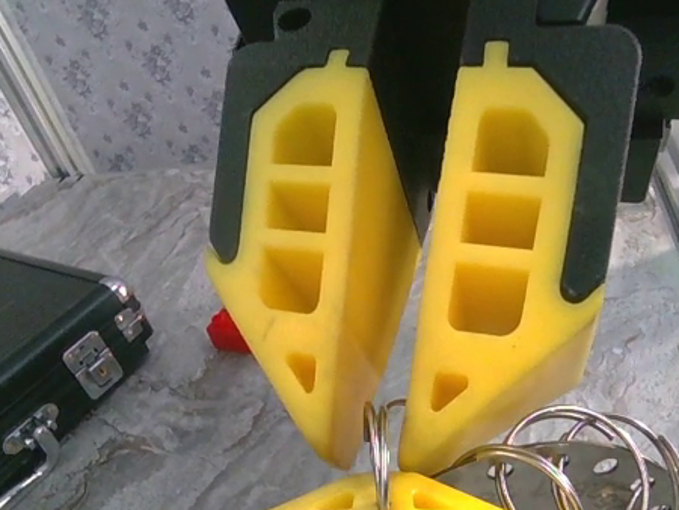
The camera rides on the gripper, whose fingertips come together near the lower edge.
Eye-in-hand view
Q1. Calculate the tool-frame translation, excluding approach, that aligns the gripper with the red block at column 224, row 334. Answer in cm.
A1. The sideways and vertical offset from the gripper's axis to the red block at column 224, row 334 is 10.6 centimetres left and 13.5 centimetres down.

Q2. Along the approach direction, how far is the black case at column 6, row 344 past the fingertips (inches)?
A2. The gripper's remaining advance to be level with the black case at column 6, row 344 is 9.3 inches.

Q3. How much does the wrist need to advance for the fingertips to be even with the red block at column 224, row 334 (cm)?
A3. The red block at column 224, row 334 lies ahead of the gripper tips, along the gripper axis, by 28.6 centimetres.

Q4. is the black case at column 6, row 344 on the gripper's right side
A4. no

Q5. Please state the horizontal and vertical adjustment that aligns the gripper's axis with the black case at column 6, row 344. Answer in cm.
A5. To center the black case at column 6, row 344 on the tool axis, the gripper moves 22.6 centimetres left and 11.4 centimetres down.

